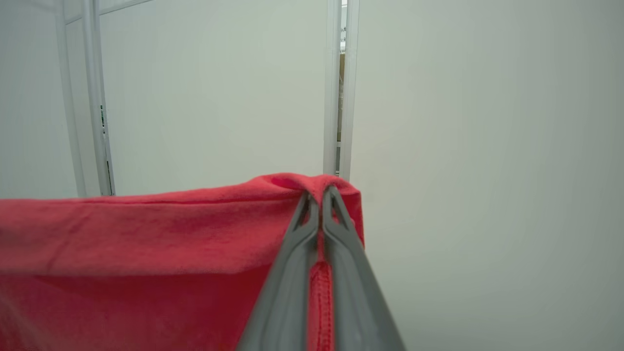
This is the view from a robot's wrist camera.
1. Depth estimate for the point at 237,34, please.
0.738 meters
2. Depth estimate for the point at 225,53, please.
0.760 meters
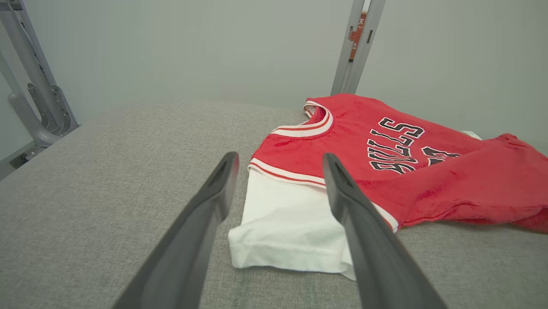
3. Depth estimate for the point at 82,174, please.
0.228 meters
4. Depth estimate for the point at 207,195, please.
0.078 meters
